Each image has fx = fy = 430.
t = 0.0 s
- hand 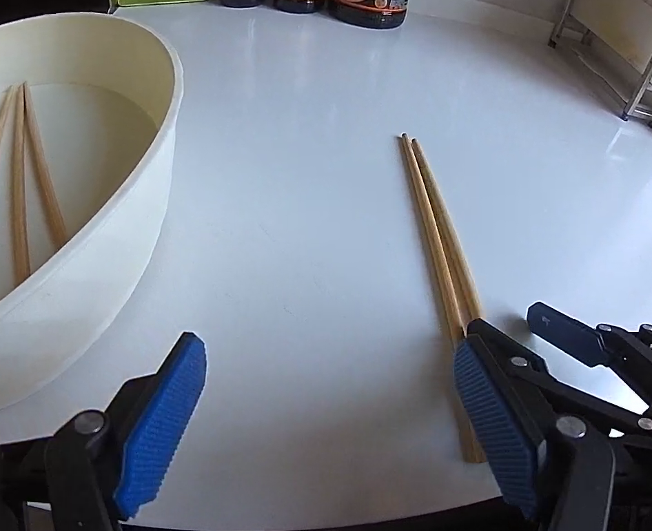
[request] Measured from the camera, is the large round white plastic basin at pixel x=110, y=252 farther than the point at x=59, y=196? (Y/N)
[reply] N
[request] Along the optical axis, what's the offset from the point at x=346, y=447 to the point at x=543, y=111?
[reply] Around 217 mm
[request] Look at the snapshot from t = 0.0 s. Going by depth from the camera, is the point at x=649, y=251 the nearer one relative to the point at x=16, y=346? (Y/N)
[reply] N
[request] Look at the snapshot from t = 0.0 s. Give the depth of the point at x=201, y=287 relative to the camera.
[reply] Around 210 mm
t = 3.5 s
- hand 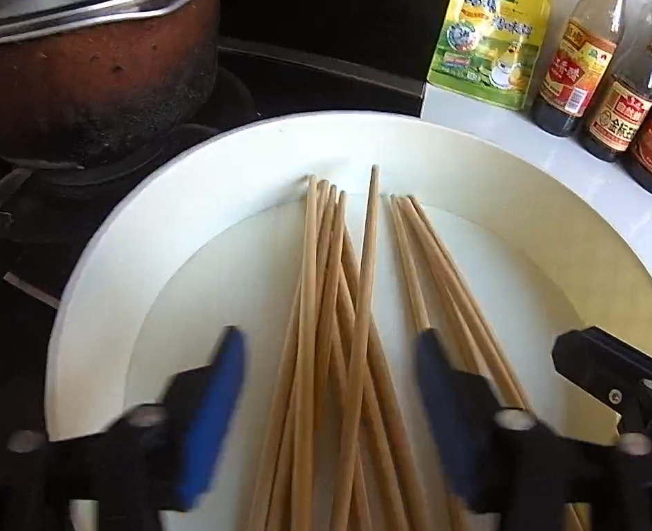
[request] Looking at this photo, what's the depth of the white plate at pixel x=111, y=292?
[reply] Around 161 mm
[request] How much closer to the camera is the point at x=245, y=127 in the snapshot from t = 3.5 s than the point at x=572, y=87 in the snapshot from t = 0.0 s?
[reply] 251 mm
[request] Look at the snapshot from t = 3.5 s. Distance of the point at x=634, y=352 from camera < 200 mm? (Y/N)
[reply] Y
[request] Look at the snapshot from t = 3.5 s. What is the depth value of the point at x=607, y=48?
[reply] Around 334 mm
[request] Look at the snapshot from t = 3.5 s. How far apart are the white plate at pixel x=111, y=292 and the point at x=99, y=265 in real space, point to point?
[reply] Around 16 mm
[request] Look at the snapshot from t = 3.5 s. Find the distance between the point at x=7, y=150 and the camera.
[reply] Around 185 mm
